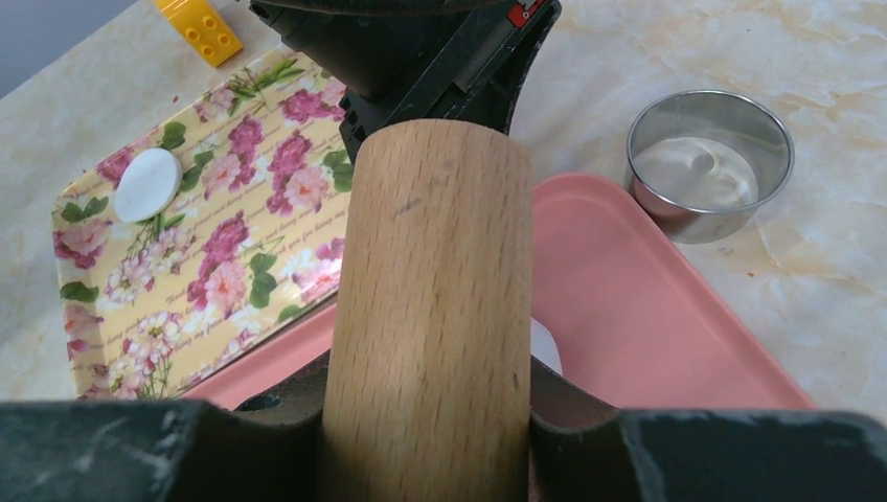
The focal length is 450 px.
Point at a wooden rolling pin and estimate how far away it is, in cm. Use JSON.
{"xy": [426, 405], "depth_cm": 6.6}
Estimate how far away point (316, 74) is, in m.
0.344
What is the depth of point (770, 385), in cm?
19.7
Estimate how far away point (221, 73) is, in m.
0.381
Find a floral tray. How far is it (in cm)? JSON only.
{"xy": [186, 281], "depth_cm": 29.7}
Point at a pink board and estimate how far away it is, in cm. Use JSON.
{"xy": [660, 350], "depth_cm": 21.2}
